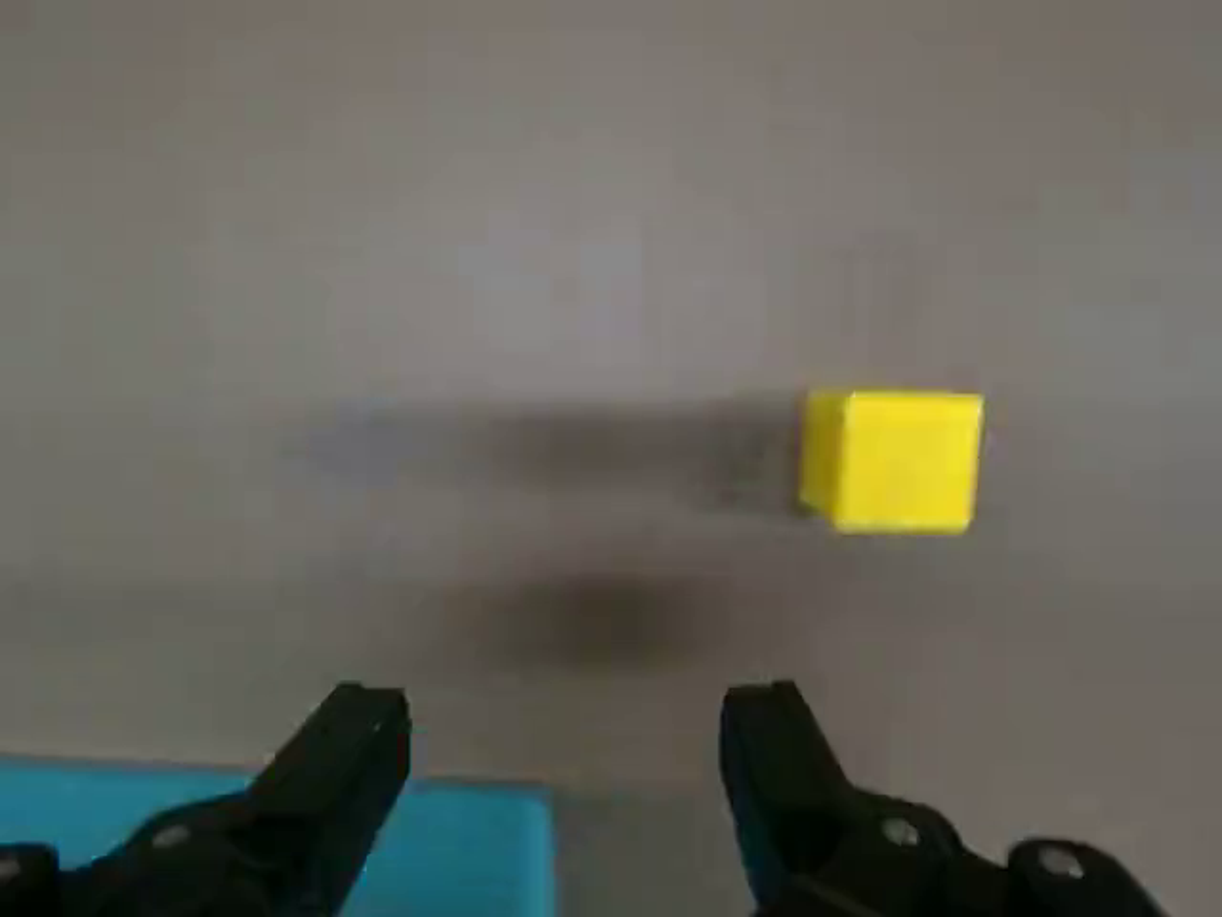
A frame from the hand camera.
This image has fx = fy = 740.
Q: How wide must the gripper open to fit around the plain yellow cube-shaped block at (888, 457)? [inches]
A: 2.5
